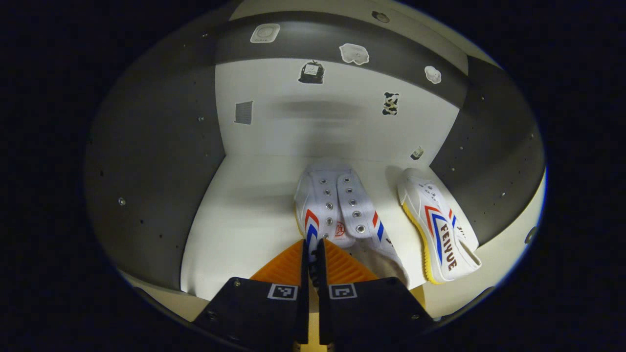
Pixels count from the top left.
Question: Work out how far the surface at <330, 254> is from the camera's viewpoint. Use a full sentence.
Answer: From the look of it, the surface at <330, 254> is 11.2 cm from the camera.

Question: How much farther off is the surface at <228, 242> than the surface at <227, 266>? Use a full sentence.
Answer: In this image, the surface at <228, 242> is behind the surface at <227, 266> by roughly 2.1 cm.

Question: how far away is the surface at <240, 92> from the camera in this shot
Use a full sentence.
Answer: In this image, the depth of the surface at <240, 92> is roughly 17.4 cm.

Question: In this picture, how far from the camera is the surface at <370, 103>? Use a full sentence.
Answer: The distance from the camera to the surface at <370, 103> is 21.0 cm.

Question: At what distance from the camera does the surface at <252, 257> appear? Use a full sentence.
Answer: In camera coordinates, the surface at <252, 257> has a depth of 12.9 cm.

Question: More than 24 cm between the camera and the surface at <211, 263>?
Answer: no

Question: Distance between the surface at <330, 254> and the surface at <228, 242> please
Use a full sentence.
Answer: The 3D distance between the surface at <330, 254> and the surface at <228, 242> comes to 10.7 cm.

